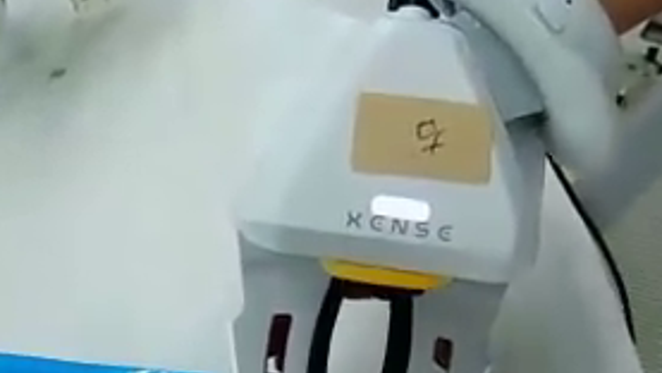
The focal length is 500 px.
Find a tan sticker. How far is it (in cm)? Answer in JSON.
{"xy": [421, 137], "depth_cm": 8.8}
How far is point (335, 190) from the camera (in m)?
0.09
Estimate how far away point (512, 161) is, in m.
0.09
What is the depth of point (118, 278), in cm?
29.2
